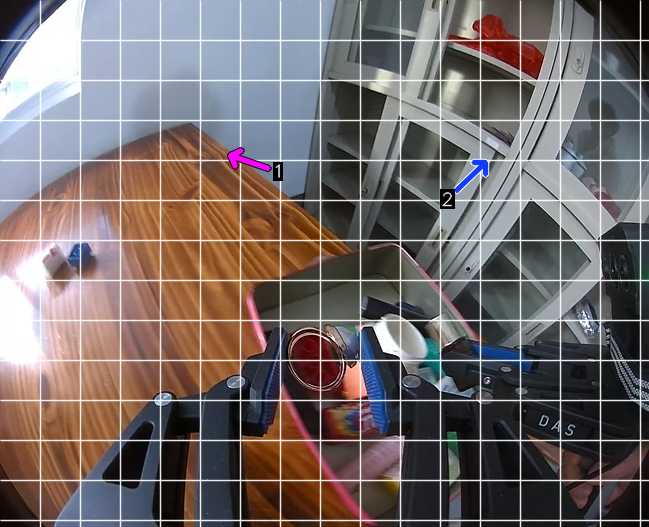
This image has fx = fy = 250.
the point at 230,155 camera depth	18.6 in
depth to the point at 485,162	23.6 in
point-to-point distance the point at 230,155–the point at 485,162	28.5 in
